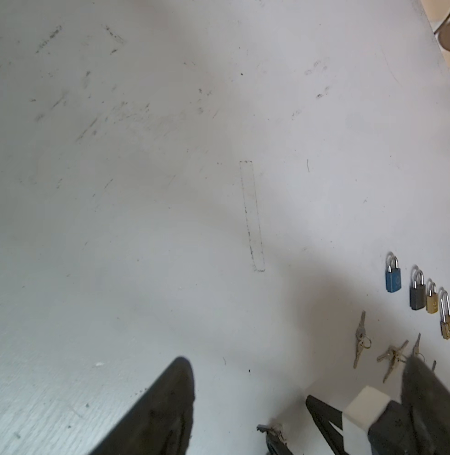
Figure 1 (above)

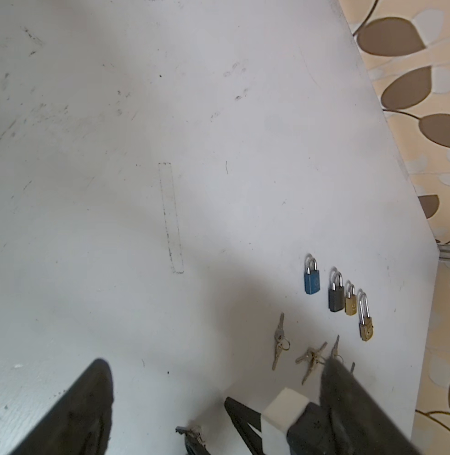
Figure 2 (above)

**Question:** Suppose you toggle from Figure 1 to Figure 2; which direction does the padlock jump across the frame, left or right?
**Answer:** left

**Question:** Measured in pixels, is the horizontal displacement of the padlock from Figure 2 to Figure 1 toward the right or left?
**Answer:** right

